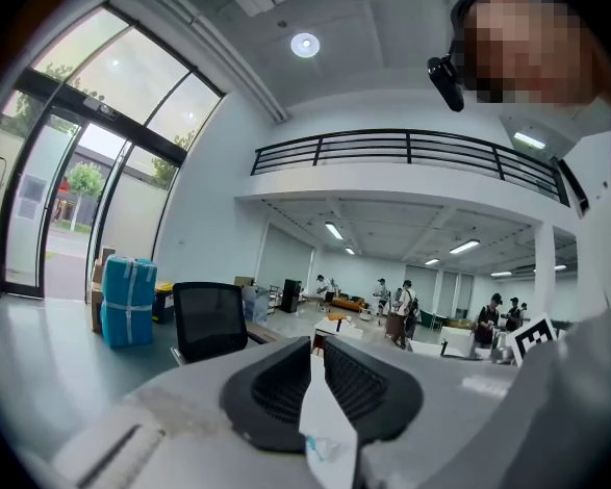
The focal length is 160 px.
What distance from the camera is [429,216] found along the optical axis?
235.7 cm

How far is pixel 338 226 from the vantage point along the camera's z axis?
4.120 m

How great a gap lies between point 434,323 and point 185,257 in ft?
23.215

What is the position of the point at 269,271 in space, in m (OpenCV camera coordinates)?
(-1.041, 0.751, 4.365)

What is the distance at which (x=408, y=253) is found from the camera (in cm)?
417.5

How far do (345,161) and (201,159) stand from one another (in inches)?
97.88

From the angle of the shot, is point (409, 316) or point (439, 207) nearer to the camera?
point (439, 207)

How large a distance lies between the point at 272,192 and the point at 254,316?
2.554m

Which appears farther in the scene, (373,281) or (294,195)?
(373,281)

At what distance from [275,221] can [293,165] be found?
1762mm

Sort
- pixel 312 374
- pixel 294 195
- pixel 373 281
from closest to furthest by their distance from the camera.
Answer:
pixel 312 374, pixel 294 195, pixel 373 281

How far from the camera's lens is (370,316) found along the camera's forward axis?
4.756 metres

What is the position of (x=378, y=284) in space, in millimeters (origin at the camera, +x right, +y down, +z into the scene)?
(2365, 1284, 4674)

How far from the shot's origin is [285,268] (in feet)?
16.589

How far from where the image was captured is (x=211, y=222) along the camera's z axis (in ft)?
8.933

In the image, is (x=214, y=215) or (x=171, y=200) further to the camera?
(x=214, y=215)

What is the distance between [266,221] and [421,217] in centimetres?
344.3

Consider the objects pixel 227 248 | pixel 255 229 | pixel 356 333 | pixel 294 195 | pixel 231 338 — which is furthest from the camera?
pixel 255 229

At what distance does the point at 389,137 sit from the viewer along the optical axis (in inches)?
81.87

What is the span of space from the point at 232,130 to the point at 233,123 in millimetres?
176

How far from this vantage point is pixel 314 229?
504.7 cm

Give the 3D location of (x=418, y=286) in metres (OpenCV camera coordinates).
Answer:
(3.652, 1.310, 4.233)

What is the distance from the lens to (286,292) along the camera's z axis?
14.936 ft
